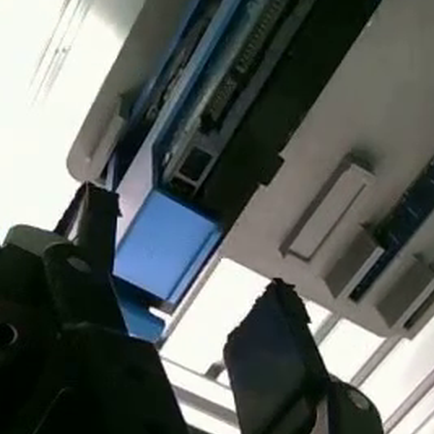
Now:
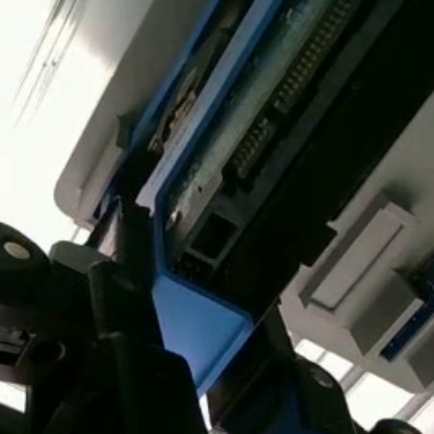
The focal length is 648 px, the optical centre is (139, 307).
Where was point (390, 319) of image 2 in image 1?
[357, 266]
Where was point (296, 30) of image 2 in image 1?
[253, 15]
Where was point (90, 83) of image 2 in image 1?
[95, 67]
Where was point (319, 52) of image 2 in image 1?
[262, 24]
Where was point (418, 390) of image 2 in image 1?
[385, 333]
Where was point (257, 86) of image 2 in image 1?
[222, 52]
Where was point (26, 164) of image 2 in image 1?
[41, 138]
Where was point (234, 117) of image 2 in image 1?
[207, 75]
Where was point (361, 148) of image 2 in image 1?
[293, 91]
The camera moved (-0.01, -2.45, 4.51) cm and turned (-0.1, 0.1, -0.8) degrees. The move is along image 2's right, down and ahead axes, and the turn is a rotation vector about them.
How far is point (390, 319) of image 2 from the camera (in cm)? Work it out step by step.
Match in image 1: (357, 266)
Lens distortion: small
Corrected for the turn = (357, 266) rotated by (0.1, -0.1, 0.8) degrees = (356, 268)
Disparity in y = 268 - 319 = -51 px
Pixels from centre = 268 - 307 = -39 px
Depth = (focal length · move down - pixels from centre · move ahead) / disparity = (648 · (-2.45) - (-39) · 4.51) / (-51) = (-1587.6 - (-175.89)) / (-51) = -1411.71 / (-51) = 27.7 cm
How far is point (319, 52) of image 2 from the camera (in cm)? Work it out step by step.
Match in image 1: (262, 24)
Lens distortion: small
Corrected for the turn = (262, 24) rotated by (0.1, -0.1, 0.8) degrees = (265, 24)
Disparity in x = 265 - 319 = -54 px
Pixels from centre = 265 - 139 = 126 px
Depth = (focal length · move right - pixels from centre · move ahead) / disparity = (648 · (-0.01) - 126 · 4.51) / (-54) = (-6.48 - 568.26) / (-54) = -574.74 / (-54) = 10.6 cm
